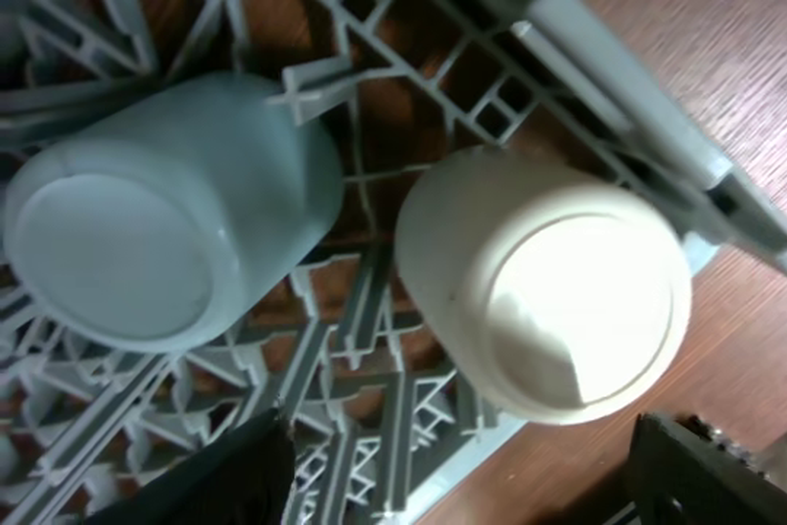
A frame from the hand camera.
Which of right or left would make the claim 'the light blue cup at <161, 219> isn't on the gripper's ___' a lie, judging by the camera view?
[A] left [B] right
[A] left
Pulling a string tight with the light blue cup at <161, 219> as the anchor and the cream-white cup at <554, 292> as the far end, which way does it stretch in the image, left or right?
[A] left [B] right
[B] right
